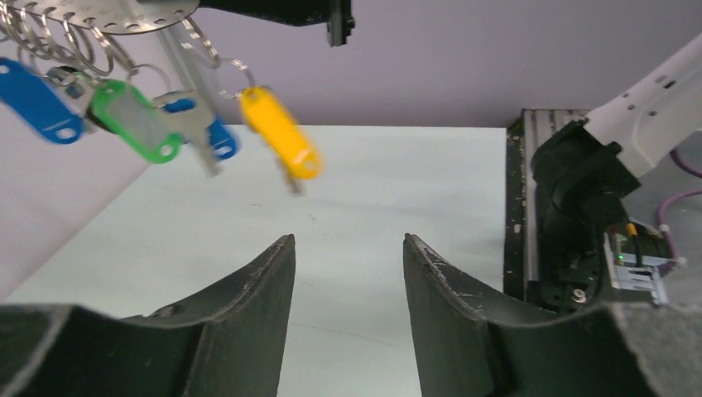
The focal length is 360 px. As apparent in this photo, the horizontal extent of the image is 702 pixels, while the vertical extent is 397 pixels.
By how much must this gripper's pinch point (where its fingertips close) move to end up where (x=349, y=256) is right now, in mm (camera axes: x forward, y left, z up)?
(335, 4, -59)

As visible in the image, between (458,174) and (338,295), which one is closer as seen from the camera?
(338,295)

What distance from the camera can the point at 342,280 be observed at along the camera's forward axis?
457mm

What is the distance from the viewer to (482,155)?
592 mm

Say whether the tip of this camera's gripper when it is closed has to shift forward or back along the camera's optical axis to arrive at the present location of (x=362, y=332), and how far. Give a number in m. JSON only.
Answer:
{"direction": "forward", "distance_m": 0.252}

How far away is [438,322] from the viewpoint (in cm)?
9.0

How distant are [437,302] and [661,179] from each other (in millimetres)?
568

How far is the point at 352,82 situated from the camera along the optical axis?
72.9 cm

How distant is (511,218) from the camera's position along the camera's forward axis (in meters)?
0.486

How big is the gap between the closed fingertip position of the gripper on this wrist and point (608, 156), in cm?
29.4

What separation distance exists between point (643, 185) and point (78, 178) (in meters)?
0.905

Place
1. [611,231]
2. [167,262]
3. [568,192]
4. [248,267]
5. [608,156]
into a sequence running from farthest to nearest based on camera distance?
[167,262] → [611,231] → [568,192] → [608,156] → [248,267]

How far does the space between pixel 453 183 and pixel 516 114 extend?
0.234m

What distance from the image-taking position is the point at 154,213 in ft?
2.070

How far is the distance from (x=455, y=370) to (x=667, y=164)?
2.007 feet

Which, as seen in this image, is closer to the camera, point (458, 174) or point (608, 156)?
point (608, 156)

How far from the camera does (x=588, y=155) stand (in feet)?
1.102

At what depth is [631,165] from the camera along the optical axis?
32.4 cm

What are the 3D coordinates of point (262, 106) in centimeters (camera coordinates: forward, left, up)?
(15.4, 4.0, 4.0)

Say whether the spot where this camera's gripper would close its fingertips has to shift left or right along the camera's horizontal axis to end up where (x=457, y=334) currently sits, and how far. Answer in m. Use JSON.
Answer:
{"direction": "right", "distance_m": 0.023}

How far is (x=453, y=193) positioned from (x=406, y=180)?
0.261 feet

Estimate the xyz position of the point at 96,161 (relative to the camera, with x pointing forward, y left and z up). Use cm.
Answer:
(66.0, 48.1, 7.0)

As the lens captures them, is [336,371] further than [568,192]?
Yes

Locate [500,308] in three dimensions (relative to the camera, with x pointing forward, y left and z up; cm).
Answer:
(7.3, -3.0, -2.3)

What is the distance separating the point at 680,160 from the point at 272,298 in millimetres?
637

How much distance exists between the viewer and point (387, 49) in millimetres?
660

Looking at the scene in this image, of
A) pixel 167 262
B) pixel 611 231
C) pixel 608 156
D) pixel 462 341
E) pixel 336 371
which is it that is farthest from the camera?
pixel 167 262
